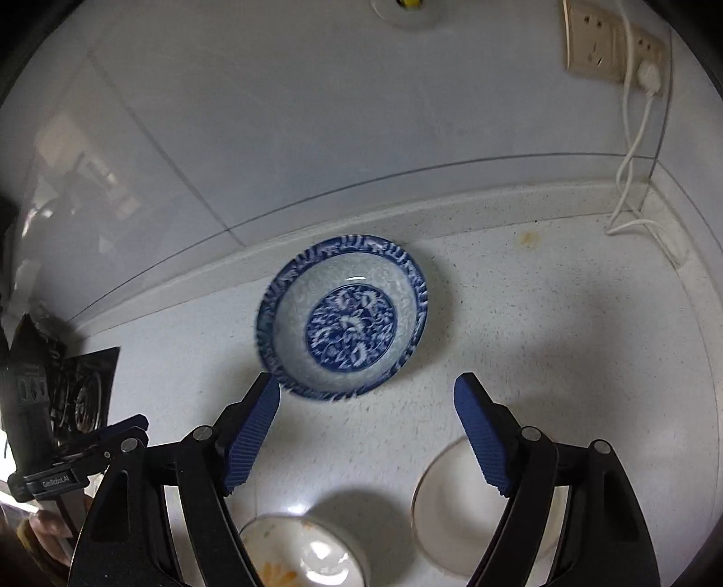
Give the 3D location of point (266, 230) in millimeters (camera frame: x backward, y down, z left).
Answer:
(-358, -100, 133)

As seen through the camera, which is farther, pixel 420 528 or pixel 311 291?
pixel 311 291

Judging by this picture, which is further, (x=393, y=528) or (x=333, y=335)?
(x=333, y=335)

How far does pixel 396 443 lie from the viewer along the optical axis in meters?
0.240

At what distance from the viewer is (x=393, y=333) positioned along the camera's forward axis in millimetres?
273

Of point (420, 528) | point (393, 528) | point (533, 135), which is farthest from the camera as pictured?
point (533, 135)

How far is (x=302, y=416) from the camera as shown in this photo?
0.279 meters

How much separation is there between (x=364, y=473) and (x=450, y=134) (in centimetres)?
35.4

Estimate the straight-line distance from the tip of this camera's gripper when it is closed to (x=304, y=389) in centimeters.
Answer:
14.5

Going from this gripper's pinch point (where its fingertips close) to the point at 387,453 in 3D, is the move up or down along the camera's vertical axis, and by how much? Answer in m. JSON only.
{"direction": "down", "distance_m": 0.106}

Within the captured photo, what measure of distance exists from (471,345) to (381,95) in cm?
26.1

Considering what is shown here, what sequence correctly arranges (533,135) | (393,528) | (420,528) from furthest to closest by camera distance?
(533,135)
(393,528)
(420,528)

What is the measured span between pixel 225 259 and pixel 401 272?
271 millimetres

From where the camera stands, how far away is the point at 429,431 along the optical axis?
9.29 inches

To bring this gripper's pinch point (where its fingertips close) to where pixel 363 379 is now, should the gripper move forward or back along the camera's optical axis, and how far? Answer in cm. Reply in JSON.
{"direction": "forward", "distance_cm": 12.9}

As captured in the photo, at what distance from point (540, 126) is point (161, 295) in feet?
2.143

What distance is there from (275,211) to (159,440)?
402 mm

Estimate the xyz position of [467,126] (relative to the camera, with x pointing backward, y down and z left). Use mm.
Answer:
(-233, -185, -108)

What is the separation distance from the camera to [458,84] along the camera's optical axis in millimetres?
191

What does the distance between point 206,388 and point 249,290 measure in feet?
0.523

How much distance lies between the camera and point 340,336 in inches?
11.64

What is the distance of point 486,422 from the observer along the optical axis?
8.0 centimetres

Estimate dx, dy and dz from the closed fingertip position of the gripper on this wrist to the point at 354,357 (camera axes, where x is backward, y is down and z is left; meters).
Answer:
(-0.148, 0.018, 0.009)

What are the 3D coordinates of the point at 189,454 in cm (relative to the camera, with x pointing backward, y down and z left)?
(-6.2, 4.5, 5.2)

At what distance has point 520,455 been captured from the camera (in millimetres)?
66

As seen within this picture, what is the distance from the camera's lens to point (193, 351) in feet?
1.238

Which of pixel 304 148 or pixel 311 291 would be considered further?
pixel 311 291
